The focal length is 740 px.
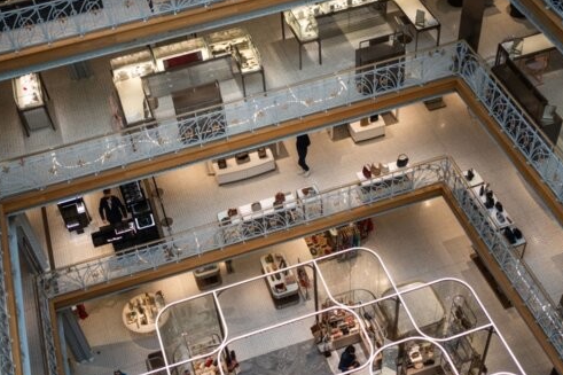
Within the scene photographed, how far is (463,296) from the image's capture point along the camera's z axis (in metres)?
15.4

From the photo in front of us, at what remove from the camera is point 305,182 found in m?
16.5

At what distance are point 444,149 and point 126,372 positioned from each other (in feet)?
28.1

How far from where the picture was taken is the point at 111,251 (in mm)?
15462

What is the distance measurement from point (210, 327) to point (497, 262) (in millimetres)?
5962

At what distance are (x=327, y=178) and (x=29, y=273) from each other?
661cm

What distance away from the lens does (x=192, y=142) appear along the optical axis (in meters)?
13.4

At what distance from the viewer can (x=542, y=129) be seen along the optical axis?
12405mm

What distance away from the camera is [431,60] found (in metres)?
14.1

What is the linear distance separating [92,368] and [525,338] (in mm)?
9051

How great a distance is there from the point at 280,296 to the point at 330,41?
5490 millimetres

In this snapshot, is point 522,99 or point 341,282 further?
point 341,282

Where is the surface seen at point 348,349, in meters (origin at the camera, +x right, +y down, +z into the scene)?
(1.19, 2.90, 13.15)

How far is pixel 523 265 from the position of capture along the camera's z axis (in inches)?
509

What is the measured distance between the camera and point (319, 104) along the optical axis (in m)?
13.8

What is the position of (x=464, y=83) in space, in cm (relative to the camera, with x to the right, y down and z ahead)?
(346, -196, 1394)

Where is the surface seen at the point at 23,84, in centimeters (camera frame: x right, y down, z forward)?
(-522, -209, 1495)

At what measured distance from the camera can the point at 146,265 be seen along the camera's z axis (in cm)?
1461

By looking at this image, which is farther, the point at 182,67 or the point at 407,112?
the point at 407,112

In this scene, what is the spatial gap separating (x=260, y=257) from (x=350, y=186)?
339 centimetres
